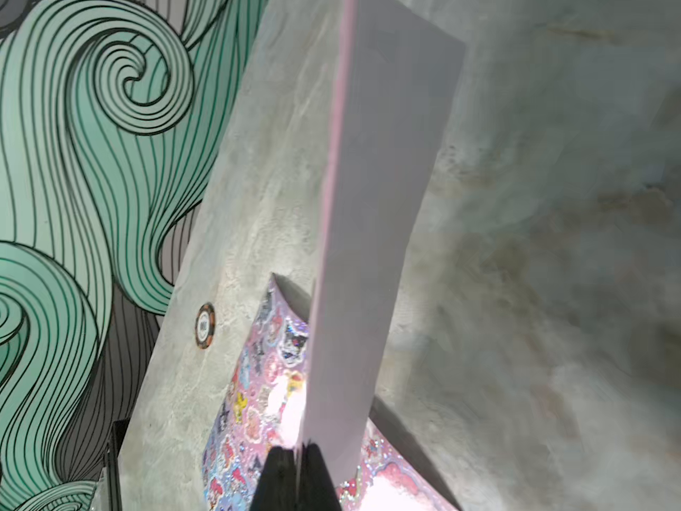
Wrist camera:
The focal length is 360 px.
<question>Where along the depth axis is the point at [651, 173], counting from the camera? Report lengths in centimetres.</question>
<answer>11.6 centimetres</answer>
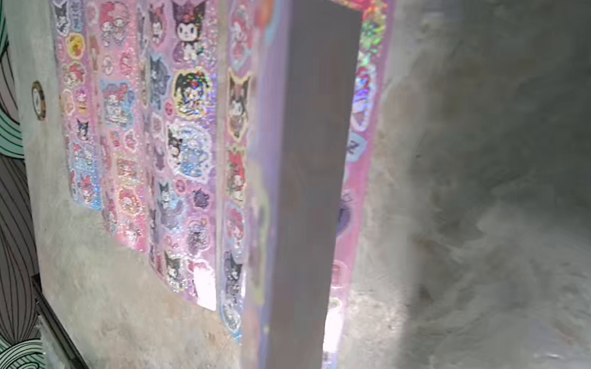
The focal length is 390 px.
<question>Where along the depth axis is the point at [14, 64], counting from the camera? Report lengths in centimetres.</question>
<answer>47.2 centimetres</answer>
